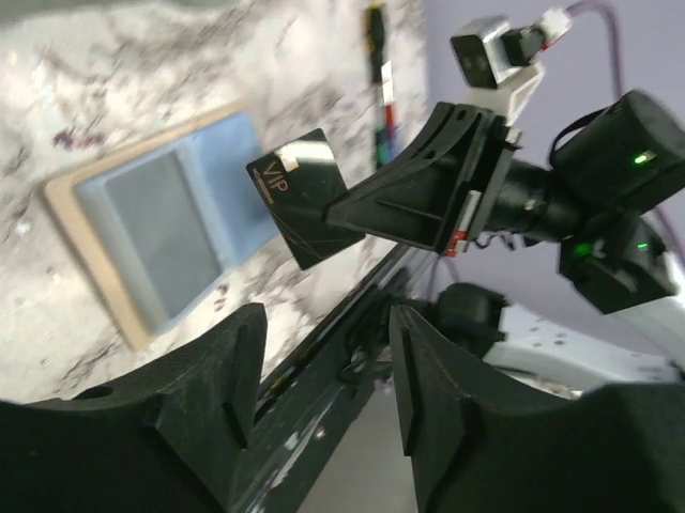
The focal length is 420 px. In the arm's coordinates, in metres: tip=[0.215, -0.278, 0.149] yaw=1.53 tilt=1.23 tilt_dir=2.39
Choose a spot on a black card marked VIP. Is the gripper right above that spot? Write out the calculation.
Black card marked VIP: pixel (301, 198)
Spot straight below the gripper: (92, 288)
Error right in the picture ≈ 0.106 m
Error up in the picture ≈ 0.051 m
Picture right, in the arm's axes = (cos(yaw), sin(yaw)) = (cos(1.53), sin(1.53)) = (0.041, 0.999)
Picture up, in the arm's axes = (-sin(yaw), cos(yaw)) = (-0.999, 0.041)
Move = error right * picture right + error up * picture up = 0.106 * (0.041, 0.999) + 0.051 * (-0.999, 0.041) = (-0.047, 0.108) m
New position = tip + move = (0.215, -0.278) + (-0.047, 0.108) = (0.168, -0.170) m
Length of the move = sqrt((-0.047)^2 + 0.108^2) = 0.118 m
Lined up (within 0.02 m)? 0.118 >= 0.02, so no
